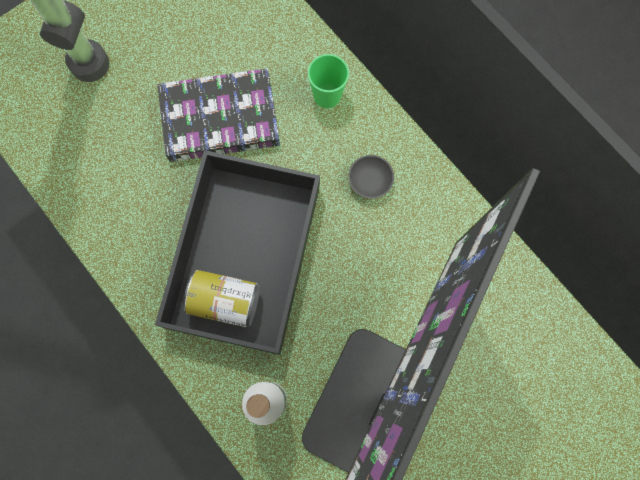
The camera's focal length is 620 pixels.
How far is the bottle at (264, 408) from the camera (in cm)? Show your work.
Physical size ≈ 5.7 cm
Endpoints: (264, 382), (264, 424)
Size in the image = 424 - 382 = 42 px
Depth = focal length × physical size / size in the image = 620 × 5.7 / 42 = 84.1 cm
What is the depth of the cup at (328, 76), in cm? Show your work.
Physical size ≈ 9.2 cm
Endpoints: (328, 54), (328, 107)
Size in the image = 107 - 54 = 53 px
Depth = focal length × physical size / size in the image = 620 × 9.2 / 53 = 107.6 cm
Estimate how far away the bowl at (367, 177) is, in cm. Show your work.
Physical size ≈ 8.0 cm
Endpoints: (348, 177), (393, 177)
Size in the image = 393 - 348 = 45 px
Depth = focal length × physical size / size in the image = 620 × 8.0 / 45 = 110.2 cm
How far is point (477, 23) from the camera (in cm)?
104.6
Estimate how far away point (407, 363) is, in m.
0.83
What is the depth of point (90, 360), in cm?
165.6
